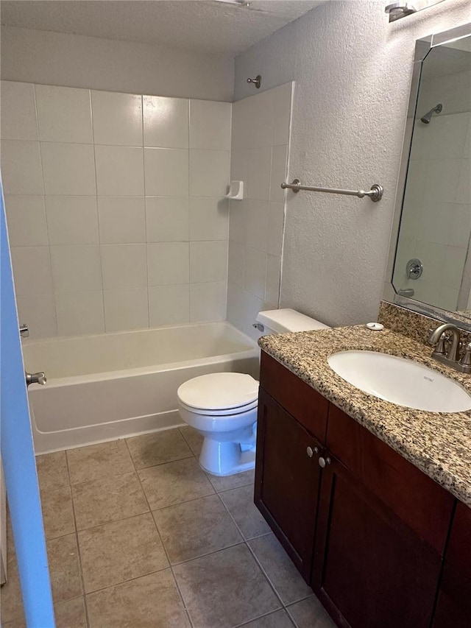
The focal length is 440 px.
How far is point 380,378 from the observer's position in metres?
1.46

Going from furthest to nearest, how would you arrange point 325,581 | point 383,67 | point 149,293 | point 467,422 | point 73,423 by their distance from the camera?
point 149,293, point 73,423, point 383,67, point 325,581, point 467,422

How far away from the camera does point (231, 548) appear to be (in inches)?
68.7

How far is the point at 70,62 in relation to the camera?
2486mm

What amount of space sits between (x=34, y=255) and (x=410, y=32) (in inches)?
89.4

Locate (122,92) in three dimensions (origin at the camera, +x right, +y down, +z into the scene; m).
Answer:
(-0.68, -1.34, 2.63)

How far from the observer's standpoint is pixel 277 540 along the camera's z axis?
5.67 feet

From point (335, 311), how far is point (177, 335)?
145 cm

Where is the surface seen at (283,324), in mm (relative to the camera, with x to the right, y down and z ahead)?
(233, 50, 2104)

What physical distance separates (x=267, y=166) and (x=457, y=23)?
127 cm

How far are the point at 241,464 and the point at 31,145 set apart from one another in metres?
2.15

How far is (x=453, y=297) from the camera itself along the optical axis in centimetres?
147

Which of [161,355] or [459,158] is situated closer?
[459,158]

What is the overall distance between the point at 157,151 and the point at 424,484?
251 cm

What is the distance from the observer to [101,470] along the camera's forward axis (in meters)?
2.19

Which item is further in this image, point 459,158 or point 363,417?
point 459,158

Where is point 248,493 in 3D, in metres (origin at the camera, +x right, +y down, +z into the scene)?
(0.06, 0.85, 2.06)

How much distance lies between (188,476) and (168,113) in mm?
2172

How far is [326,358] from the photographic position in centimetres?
140

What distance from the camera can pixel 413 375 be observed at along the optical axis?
4.59 feet

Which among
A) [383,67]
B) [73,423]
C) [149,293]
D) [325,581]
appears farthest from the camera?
[149,293]

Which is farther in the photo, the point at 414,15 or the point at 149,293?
the point at 149,293

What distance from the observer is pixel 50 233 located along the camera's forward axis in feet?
8.81
